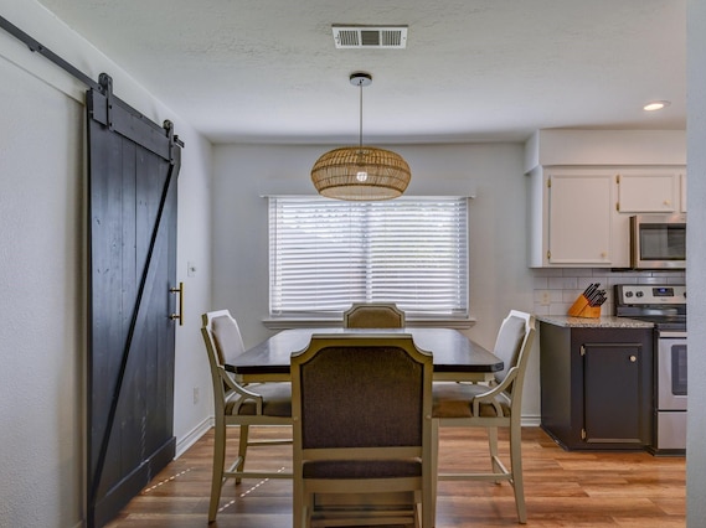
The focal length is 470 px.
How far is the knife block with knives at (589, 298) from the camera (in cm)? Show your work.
Opposite edges: (568, 315), (605, 289)
Actual size ≈ 34.6 cm
Size in the image = √((605 − 568)² + (315 − 289)²) = 45 px
Distance = focal length × actual size / size in the image = 470 × 34.6 / 45 = 361.4 cm
